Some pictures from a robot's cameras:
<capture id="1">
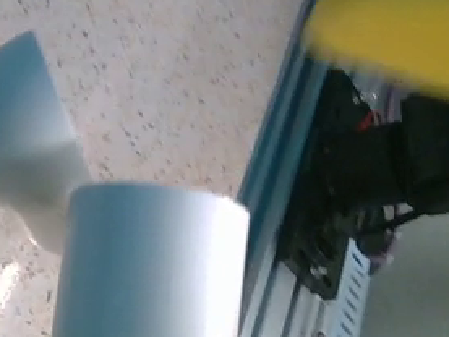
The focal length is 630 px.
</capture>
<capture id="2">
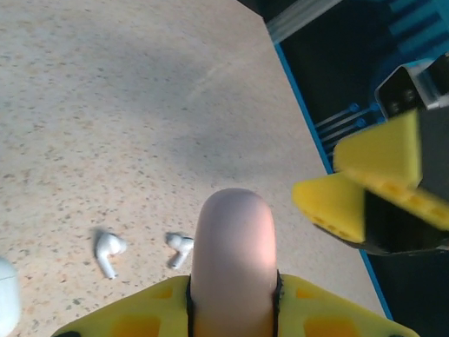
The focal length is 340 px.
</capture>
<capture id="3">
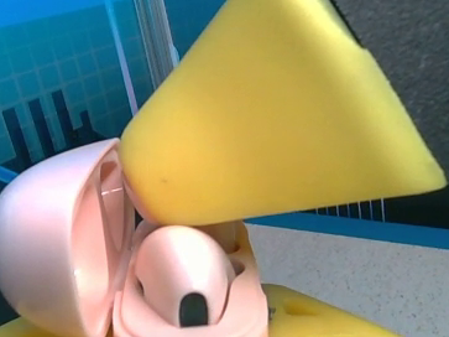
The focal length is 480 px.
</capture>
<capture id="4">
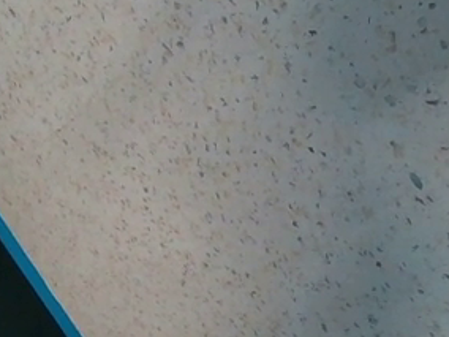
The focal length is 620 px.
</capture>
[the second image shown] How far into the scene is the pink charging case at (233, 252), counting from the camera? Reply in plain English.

7.5 centimetres from the camera.

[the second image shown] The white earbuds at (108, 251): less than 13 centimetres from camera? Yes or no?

no

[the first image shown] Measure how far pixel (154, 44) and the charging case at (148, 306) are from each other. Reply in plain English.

34.5 centimetres

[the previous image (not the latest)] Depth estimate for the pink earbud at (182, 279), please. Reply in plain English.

Around 5.9 centimetres.

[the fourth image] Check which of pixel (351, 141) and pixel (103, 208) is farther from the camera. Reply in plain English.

Pixel (103, 208) is the farther one.

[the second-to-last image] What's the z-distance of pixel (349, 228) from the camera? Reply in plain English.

It's roughly 77.9 centimetres from the lens.

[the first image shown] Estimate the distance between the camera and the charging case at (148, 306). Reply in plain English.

Estimated at 6.7 centimetres.

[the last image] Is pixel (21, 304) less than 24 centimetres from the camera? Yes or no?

no

